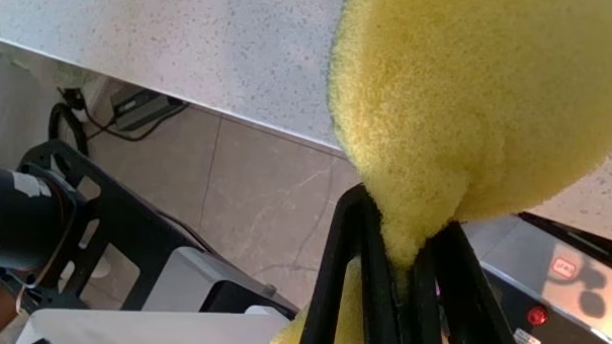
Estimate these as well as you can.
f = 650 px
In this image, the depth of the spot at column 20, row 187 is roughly 584 mm.
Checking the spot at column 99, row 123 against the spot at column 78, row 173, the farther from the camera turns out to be the spot at column 99, row 123.
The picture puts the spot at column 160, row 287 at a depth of 549 mm.
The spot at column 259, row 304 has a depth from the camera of 520 mm.
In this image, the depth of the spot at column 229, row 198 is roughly 1665 mm.
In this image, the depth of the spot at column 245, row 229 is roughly 1625 mm.
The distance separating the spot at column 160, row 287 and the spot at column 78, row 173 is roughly 164 mm.
